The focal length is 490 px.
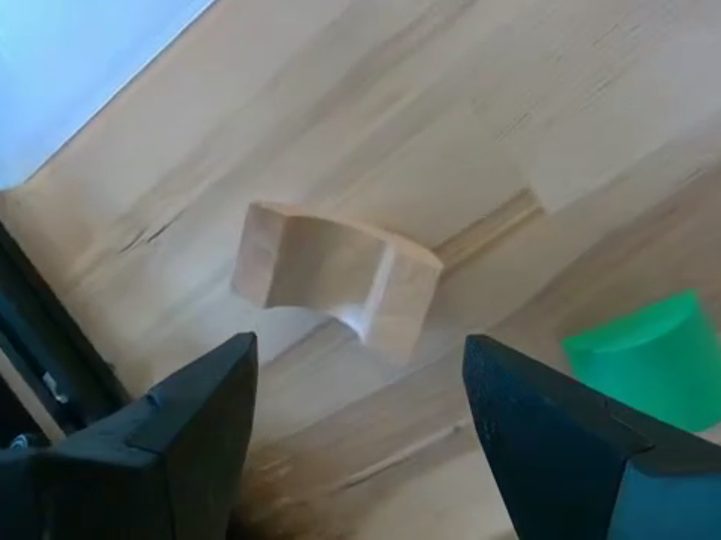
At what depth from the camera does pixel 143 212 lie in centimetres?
18.0

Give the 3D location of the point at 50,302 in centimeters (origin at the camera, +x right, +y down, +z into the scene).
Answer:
(-13.0, 1.3, 19.3)

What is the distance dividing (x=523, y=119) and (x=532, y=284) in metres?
0.051

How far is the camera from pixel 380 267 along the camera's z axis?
0.505ft

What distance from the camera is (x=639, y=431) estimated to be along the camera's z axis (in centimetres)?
6.7

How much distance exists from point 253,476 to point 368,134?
0.143 metres

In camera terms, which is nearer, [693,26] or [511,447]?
[511,447]

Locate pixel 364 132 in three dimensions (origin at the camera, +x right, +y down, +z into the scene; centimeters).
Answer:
(0.1, -4.4, 15.8)

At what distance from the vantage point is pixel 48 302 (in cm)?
19.3

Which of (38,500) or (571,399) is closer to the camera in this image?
(38,500)

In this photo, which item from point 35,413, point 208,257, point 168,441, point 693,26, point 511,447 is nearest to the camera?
point 168,441

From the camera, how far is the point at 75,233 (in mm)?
187

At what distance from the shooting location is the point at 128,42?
0.515 feet

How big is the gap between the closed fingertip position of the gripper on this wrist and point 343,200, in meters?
0.070

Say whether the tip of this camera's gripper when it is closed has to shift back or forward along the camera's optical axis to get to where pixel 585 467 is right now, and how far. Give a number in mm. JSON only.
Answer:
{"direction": "back", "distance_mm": 42}

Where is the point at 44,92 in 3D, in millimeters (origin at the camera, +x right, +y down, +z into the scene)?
(-98, -55, 143)

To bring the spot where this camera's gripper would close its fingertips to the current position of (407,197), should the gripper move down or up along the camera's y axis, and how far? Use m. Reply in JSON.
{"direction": "up", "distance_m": 0.044}

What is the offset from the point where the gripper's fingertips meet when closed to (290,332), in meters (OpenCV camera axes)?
(-0.028, 0.003, 0.069)

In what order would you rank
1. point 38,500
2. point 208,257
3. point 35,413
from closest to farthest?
1. point 38,500
2. point 208,257
3. point 35,413

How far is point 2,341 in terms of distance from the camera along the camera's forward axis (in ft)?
0.615

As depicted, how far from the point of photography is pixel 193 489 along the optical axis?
6.7cm

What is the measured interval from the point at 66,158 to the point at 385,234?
5.04 inches

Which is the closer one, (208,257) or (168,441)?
(168,441)

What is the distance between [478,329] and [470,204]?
42 mm

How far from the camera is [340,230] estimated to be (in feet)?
0.497

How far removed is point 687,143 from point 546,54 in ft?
0.153

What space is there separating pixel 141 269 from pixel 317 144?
0.086 m
